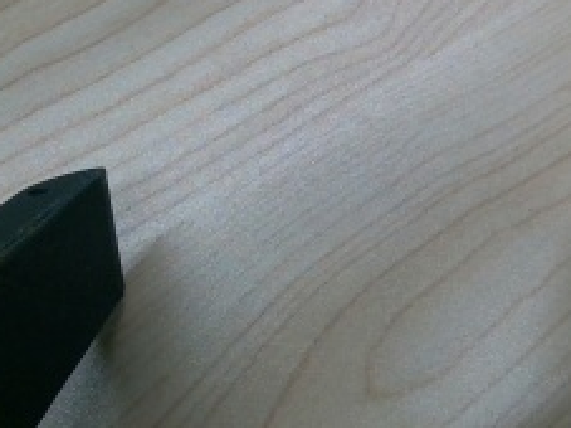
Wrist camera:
Range to the spot at (232, 46)? (in m) -> 0.083m
Find the real distance, not the image one, between the spot at (31, 144) and the spot at (413, 149). (in m) -> 0.054m
What distance separates the spot at (205, 227) from the spot at (177, 142)? (in m) -> 0.014m
Tell me the distance from the viewpoint to the spot at (189, 351). (in m) -> 0.067m
Estimate depth: the spot at (428, 348). (in m) -> 0.065m
How far does the spot at (205, 227) lie from the point of view of this shot? (in m) -> 0.073m
I'd like the distance from the camera to the spot at (413, 149). (in m) -> 0.075m
Less than 0.2m between the lens and the spot at (31, 144)? -> Yep
